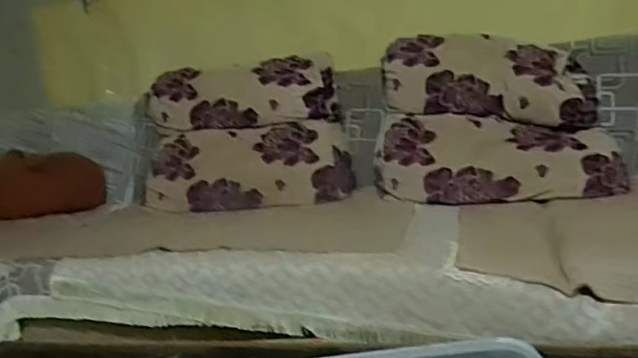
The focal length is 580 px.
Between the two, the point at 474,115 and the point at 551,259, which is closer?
the point at 551,259

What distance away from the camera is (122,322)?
4.683ft

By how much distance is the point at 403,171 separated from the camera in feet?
5.576

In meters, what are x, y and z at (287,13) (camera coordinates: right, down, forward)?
(-0.119, -0.627, 2.188)

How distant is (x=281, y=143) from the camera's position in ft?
5.919

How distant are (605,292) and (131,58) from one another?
1804 millimetres

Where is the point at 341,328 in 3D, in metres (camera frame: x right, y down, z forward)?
(0.051, 0.337, 1.297)

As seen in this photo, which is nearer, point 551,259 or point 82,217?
point 551,259

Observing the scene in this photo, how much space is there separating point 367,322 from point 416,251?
0.626ft

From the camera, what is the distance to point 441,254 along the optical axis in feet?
4.049

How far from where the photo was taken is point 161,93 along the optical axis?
1.925 m

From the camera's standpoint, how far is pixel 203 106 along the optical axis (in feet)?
6.198

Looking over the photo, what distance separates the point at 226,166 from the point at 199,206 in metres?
0.152

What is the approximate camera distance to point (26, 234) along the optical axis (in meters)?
1.781

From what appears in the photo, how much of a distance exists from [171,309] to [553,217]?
3.179 ft

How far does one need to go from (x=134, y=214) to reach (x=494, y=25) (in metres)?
1.445

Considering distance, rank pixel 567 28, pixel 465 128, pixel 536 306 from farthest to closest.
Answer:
pixel 567 28 > pixel 465 128 > pixel 536 306

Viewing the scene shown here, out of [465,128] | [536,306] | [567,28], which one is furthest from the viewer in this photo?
[567,28]

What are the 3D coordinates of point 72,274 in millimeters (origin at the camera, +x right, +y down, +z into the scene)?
(-596, 230, 1397)

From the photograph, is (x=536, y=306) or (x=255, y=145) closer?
(x=536, y=306)

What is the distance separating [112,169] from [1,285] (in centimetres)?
75.2

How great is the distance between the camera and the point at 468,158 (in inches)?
65.83

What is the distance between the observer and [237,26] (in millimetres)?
2204
